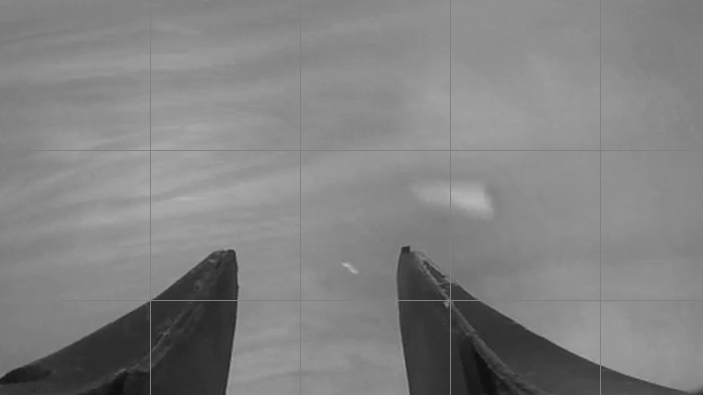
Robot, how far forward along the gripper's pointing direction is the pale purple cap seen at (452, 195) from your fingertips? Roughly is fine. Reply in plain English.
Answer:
Approx. 0.12 m.
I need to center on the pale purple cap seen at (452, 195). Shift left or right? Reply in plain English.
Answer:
Right!
